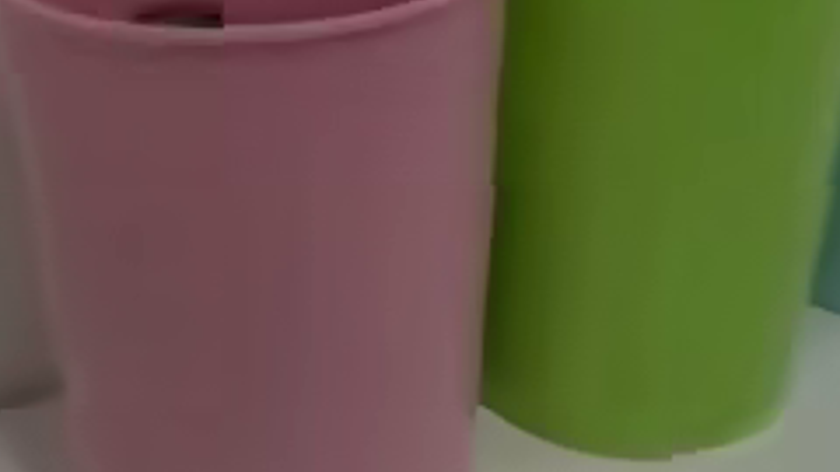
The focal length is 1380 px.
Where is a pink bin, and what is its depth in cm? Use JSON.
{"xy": [260, 159], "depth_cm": 37.1}
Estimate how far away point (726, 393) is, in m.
0.54
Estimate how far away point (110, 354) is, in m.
0.42
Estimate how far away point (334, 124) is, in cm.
37.2
